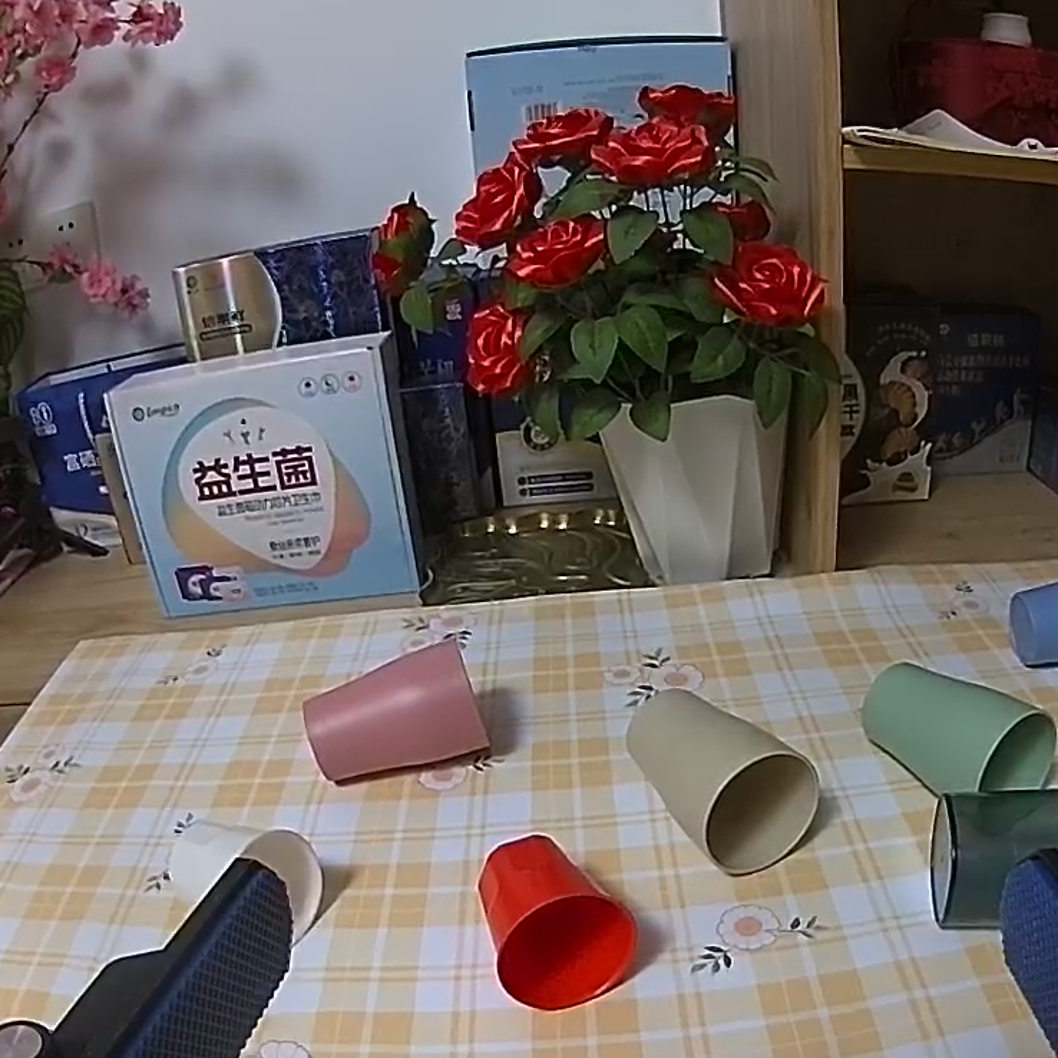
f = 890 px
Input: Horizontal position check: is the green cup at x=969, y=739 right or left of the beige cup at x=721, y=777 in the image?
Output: Right.
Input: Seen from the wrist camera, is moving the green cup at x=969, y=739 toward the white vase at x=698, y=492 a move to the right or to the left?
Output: Left.
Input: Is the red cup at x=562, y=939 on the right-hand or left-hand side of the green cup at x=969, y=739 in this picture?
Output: Left.
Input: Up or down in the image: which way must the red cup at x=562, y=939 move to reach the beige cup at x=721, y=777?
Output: Up.
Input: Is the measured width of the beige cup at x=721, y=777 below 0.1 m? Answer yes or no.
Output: Yes.
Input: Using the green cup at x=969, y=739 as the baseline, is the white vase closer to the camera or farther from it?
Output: Farther.
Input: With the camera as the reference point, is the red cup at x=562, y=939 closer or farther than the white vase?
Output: Closer.
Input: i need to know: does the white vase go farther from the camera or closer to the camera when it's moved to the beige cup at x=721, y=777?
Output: Closer.
